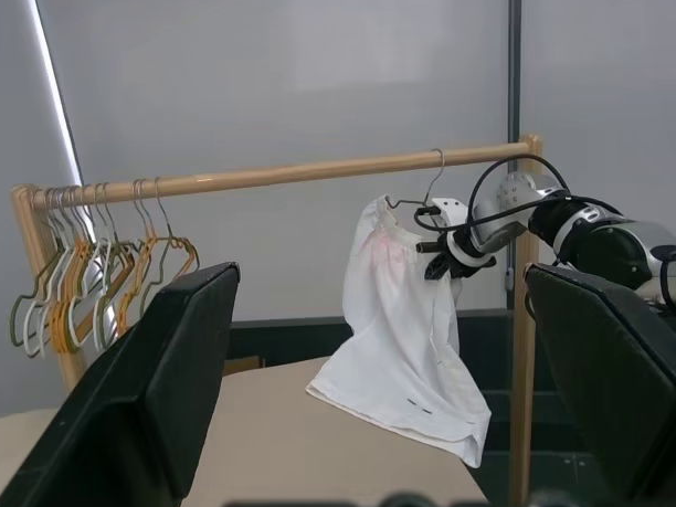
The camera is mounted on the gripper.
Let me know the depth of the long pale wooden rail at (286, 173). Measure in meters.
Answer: Around 0.665 meters.
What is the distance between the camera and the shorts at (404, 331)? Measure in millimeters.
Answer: The shorts at (404, 331) sits about 657 millimeters away.
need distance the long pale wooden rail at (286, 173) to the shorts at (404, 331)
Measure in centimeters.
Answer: My estimate is 29.8 centimeters.
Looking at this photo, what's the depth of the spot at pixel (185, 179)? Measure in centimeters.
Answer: 64.9 centimeters.
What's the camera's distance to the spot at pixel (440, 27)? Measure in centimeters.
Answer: Around 98.7 centimeters.
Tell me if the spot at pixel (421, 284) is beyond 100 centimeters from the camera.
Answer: Nope
